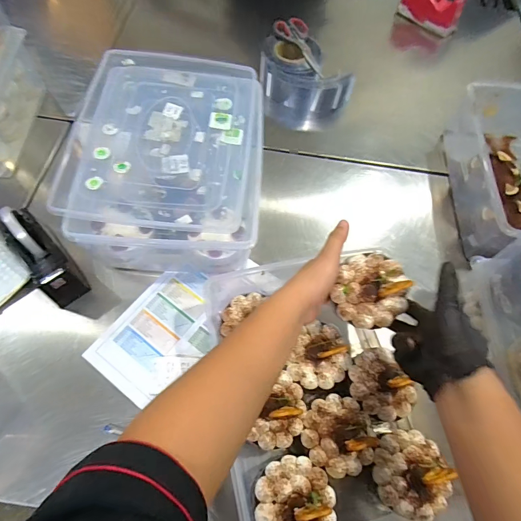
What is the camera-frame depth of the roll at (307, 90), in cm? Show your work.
Opposite edges: (260, 57), (349, 99)
Real size across the line of sight ≈ 24.2 cm
Size in pixels = √((349 - 260)² + (99 - 57)²) = 98 px
Focal length ≈ 350 px
Distance = focal length · real size / size in pixels = 350 · 24.2 / 98 = 86.4 cm
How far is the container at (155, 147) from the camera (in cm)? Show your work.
Opposite edges: (155, 52), (155, 273)
Real size across the line of sight ≈ 40.3 cm
Size in pixels = 273 - 52 = 221 px
Distance = focal length · real size / size in pixels = 350 · 40.3 / 221 = 63.8 cm
